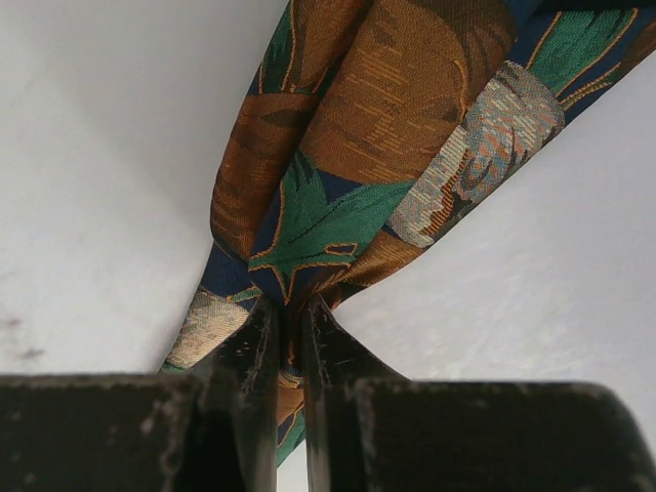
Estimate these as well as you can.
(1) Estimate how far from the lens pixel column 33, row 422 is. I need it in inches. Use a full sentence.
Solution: Pixel column 33, row 422 has a depth from the camera of 1.2 inches.
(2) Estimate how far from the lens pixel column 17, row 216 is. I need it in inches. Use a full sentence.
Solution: Pixel column 17, row 216 has a depth from the camera of 5.4 inches.
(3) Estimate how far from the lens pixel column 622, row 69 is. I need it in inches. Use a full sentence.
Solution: Pixel column 622, row 69 has a depth from the camera of 4.4 inches.
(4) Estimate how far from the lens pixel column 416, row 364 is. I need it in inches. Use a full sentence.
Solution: Pixel column 416, row 364 has a depth from the camera of 6.6 inches.
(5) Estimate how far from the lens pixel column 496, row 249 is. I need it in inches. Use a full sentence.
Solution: Pixel column 496, row 249 has a depth from the camera of 5.6 inches.
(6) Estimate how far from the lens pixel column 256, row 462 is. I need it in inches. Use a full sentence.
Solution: Pixel column 256, row 462 has a depth from the camera of 2.6 inches.
